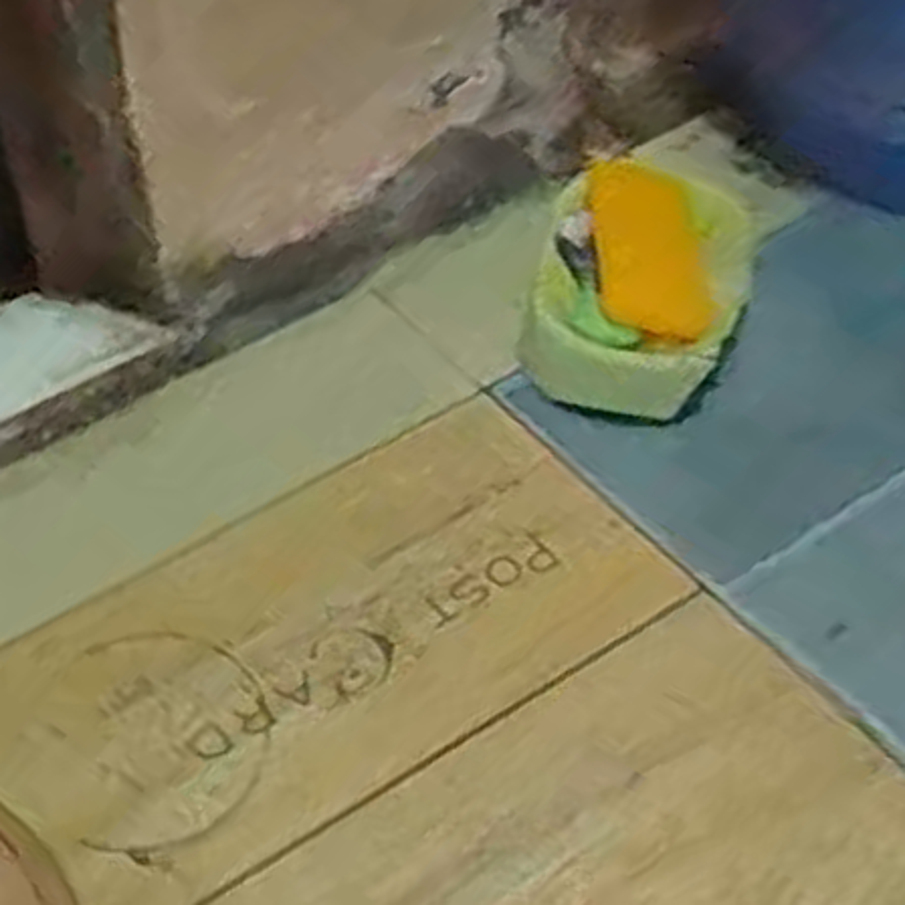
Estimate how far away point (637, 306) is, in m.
0.639
